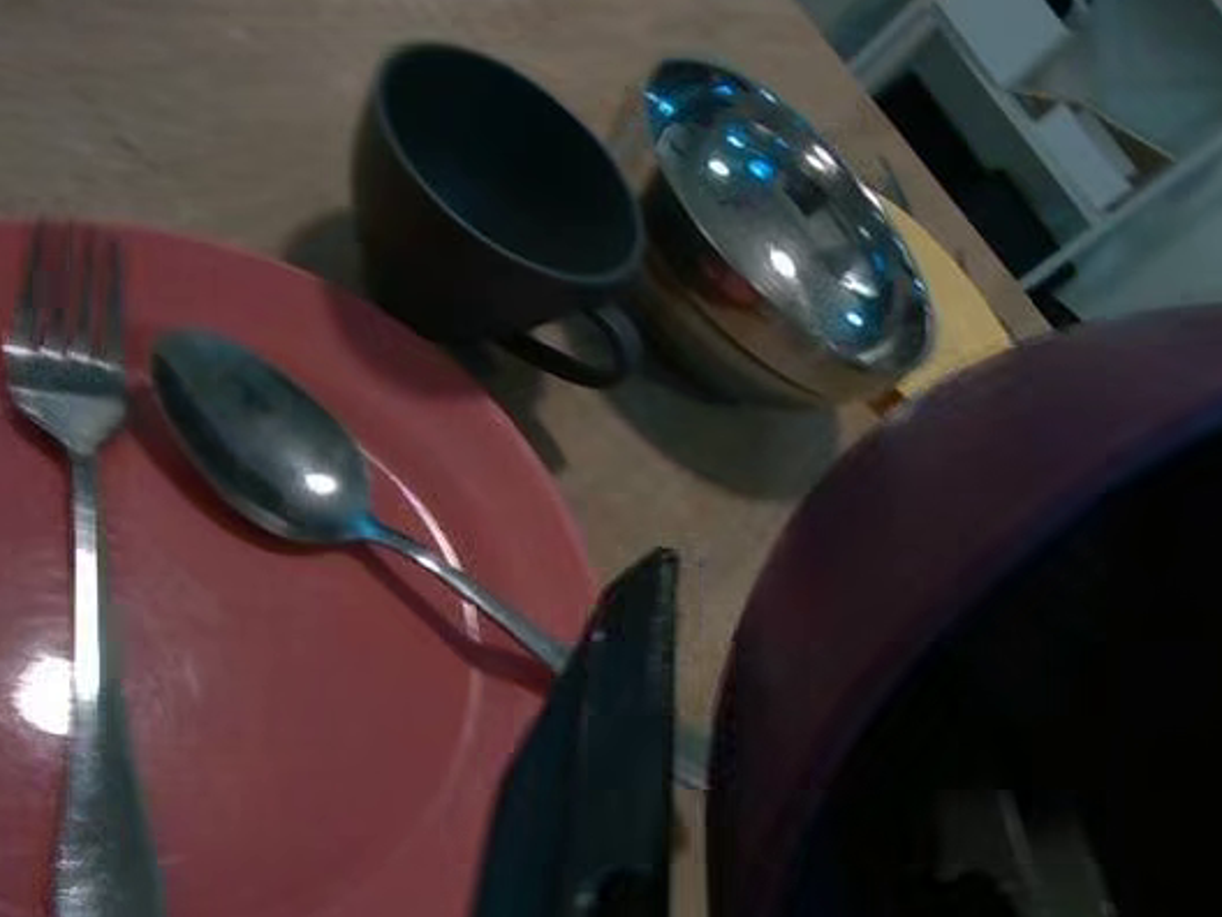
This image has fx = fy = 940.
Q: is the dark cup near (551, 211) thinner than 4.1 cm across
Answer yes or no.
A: No.
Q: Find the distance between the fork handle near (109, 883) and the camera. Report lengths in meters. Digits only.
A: 0.181
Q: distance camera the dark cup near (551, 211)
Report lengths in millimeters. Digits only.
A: 335
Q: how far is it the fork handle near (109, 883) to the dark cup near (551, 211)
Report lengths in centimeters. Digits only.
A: 23.9
